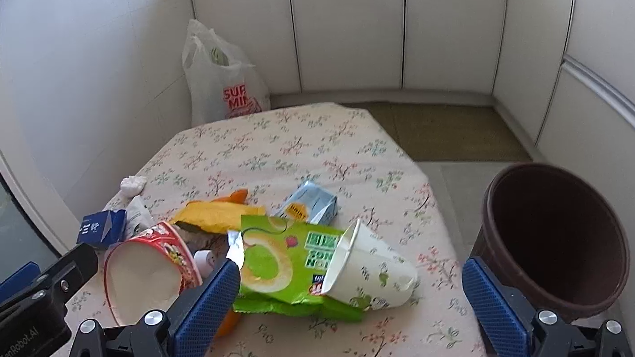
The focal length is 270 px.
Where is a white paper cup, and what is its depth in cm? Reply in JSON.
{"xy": [368, 276], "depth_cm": 24.2}
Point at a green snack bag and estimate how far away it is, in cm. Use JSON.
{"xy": [287, 254], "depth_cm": 26.8}
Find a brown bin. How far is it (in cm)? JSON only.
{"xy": [550, 238], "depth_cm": 41.9}
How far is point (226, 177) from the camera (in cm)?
43.0
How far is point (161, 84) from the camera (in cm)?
69.6
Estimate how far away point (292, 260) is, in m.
0.267
